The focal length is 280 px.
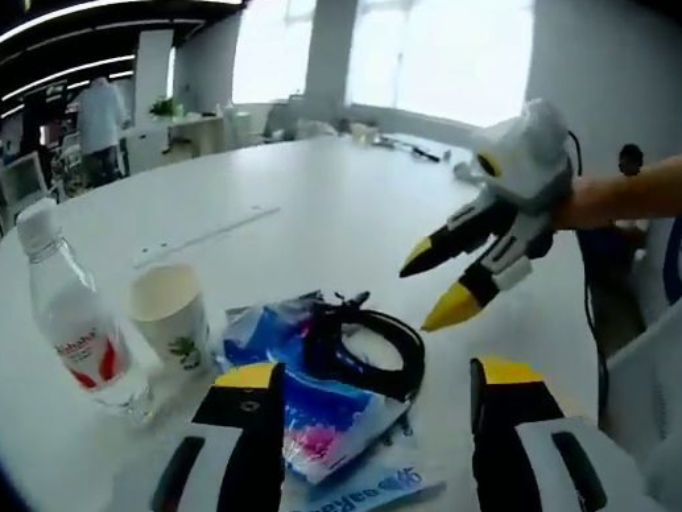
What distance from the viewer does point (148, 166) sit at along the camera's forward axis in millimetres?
2267

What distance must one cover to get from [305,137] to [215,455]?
2207 millimetres

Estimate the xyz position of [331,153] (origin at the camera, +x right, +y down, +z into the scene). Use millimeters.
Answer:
(-40, -391, 1024)

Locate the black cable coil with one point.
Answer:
[375,345]

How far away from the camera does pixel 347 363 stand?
0.717 ft

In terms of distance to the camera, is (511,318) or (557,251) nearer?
(511,318)

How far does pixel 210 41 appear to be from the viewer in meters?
3.45

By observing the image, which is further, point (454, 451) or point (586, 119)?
point (586, 119)

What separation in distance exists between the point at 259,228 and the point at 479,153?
0.36m

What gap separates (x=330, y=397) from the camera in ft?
0.54

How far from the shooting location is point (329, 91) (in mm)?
2667

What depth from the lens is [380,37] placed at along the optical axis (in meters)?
2.08

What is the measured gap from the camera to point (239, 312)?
0.26 meters

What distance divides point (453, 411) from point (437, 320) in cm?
8.4

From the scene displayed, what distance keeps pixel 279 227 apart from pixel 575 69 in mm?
2382

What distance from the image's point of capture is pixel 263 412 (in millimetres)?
77

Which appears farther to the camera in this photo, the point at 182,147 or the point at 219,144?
the point at 182,147

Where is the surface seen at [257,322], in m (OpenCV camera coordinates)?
(-0.069, 0.055, 0.221)
